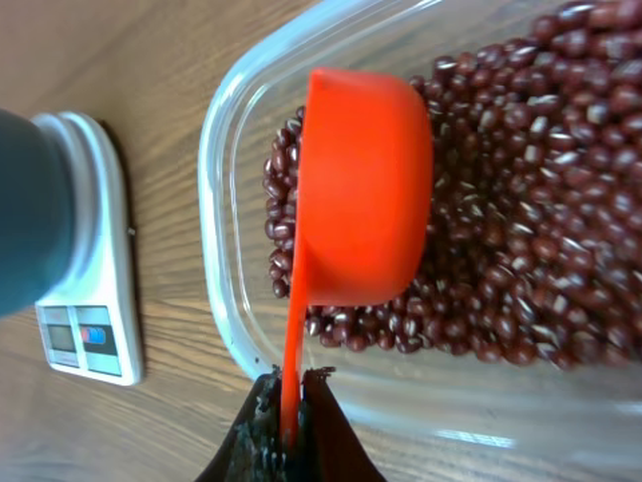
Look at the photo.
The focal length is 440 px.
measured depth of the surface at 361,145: 4.0 inches.
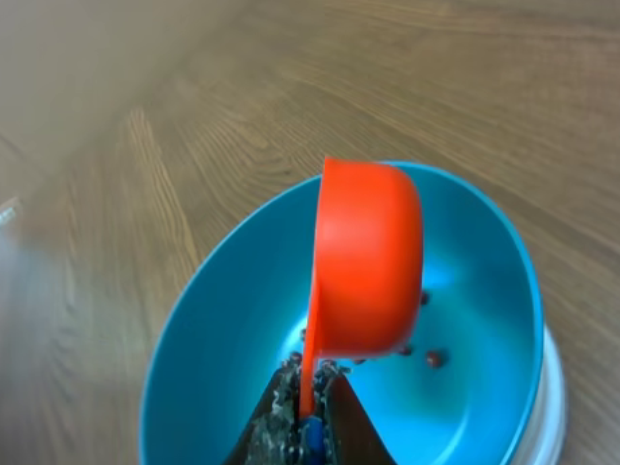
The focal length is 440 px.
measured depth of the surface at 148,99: 32.6 inches.
